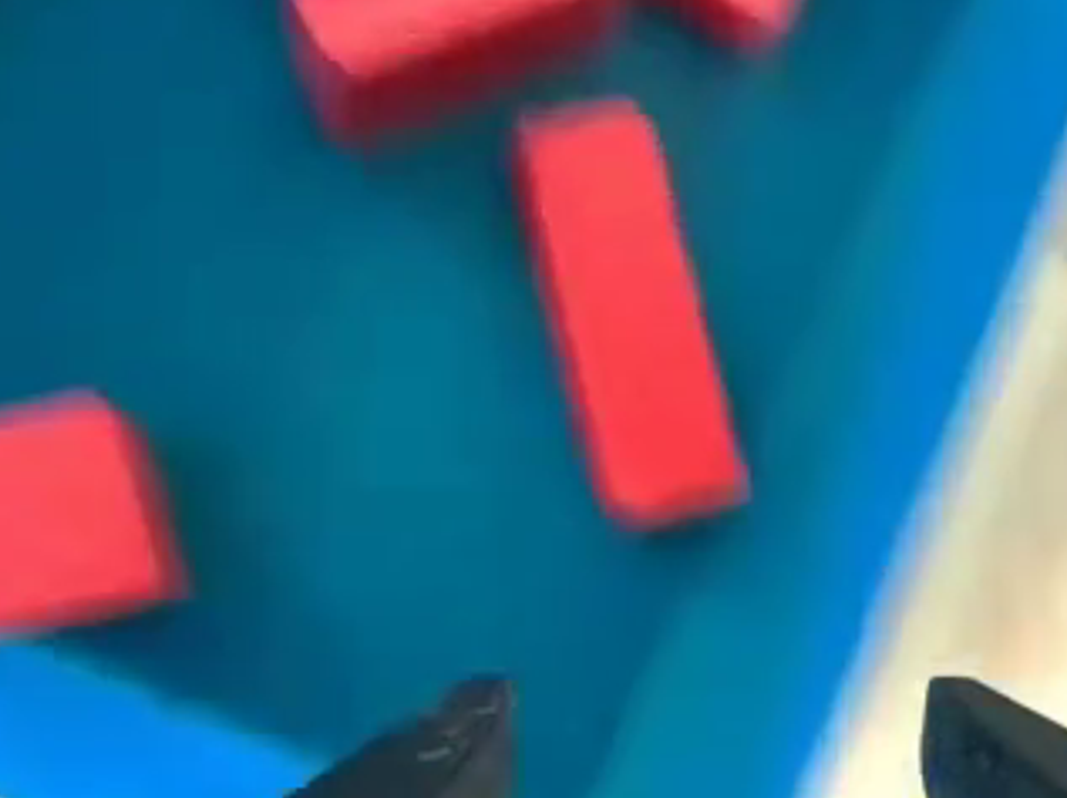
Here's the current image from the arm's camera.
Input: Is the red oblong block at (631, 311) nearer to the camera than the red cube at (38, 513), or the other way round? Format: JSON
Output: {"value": "red cube"}
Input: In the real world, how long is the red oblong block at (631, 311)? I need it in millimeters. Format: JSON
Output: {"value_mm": 79}
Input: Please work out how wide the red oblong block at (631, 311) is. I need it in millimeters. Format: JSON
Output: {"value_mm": 27}
